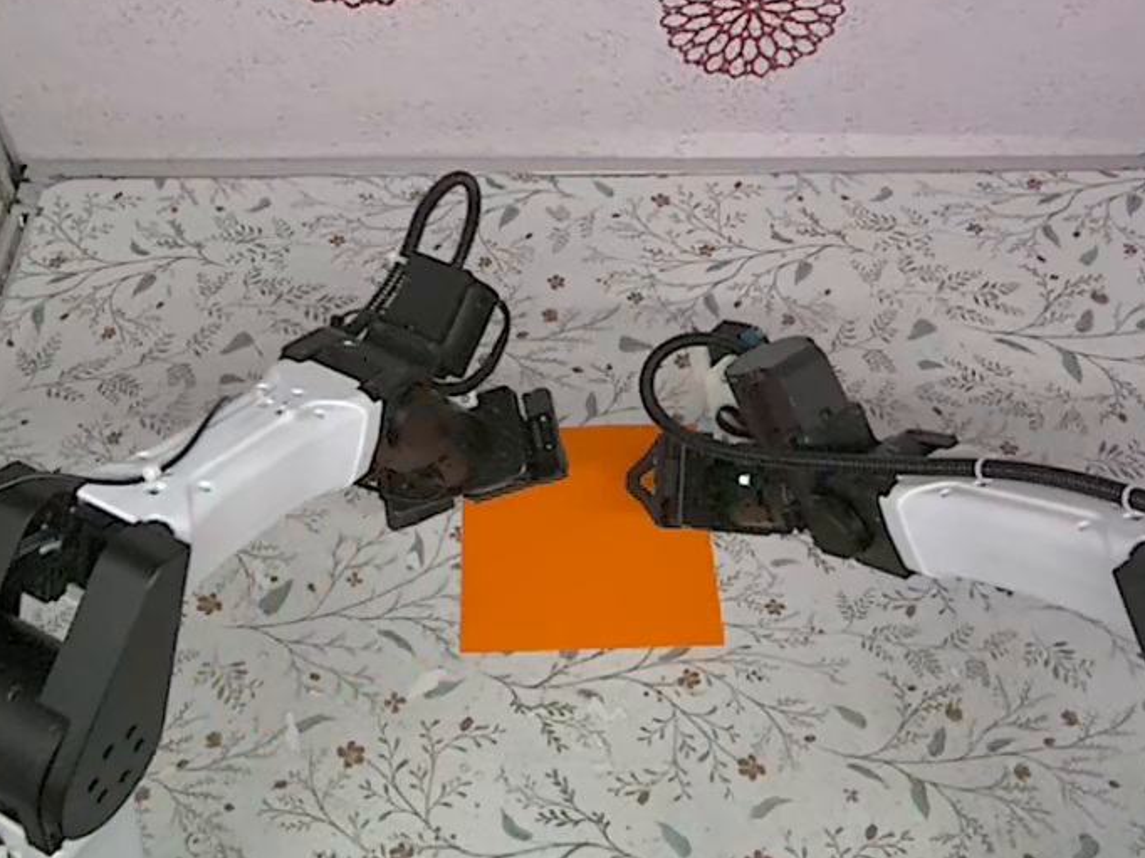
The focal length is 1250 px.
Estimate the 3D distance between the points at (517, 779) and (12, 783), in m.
0.454
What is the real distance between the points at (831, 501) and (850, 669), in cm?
26.0
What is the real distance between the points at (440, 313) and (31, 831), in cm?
35.7
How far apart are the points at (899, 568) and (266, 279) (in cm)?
66.7
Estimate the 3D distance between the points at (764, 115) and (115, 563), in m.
0.904
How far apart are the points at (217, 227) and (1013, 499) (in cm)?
81.1
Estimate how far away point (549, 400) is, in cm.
86.9
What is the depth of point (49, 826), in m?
0.490
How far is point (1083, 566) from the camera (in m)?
0.563
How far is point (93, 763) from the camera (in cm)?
48.5
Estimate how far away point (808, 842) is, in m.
0.836
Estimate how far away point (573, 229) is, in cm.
119.6
